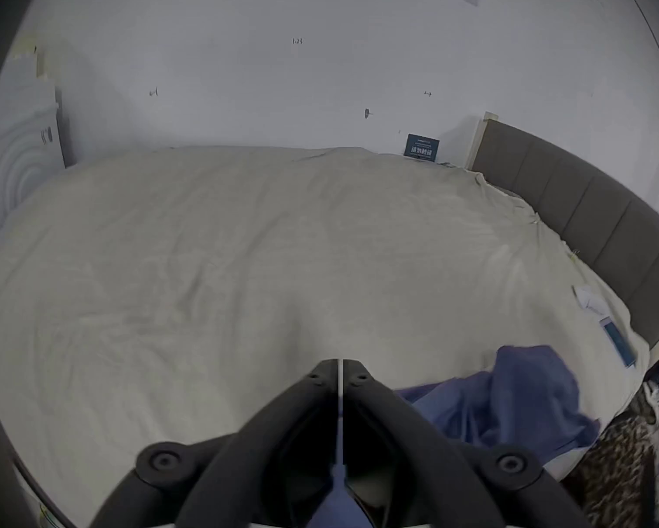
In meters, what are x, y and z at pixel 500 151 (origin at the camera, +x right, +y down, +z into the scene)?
(0.755, -0.494, 0.842)

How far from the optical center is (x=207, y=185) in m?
0.574

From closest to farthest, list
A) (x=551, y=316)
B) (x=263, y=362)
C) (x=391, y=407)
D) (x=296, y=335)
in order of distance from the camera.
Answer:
(x=391, y=407) → (x=263, y=362) → (x=296, y=335) → (x=551, y=316)

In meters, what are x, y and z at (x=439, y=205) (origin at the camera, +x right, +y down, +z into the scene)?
(0.314, -0.166, 0.645)

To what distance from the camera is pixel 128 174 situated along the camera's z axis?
607mm

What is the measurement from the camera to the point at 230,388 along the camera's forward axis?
0.769ft

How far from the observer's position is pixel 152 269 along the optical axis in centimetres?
33.6

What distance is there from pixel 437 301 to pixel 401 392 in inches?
6.89

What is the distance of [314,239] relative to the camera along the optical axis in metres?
0.453

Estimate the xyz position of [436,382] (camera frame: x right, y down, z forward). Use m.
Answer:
(0.134, 0.151, 0.271)

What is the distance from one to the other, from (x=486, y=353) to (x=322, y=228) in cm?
36.7

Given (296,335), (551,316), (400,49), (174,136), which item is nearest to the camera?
(296,335)

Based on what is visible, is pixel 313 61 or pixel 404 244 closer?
pixel 404 244

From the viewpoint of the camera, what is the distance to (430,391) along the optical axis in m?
0.255

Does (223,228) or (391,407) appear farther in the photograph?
(223,228)

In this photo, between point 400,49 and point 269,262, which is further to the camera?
point 400,49

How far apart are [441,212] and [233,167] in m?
0.629

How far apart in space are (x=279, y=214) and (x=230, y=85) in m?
0.781

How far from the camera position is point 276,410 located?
7.2cm

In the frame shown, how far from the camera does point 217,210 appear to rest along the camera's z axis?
485 millimetres

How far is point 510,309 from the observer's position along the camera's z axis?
0.372m

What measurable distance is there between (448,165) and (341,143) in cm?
53.9

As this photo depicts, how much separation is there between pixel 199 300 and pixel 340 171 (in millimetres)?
597
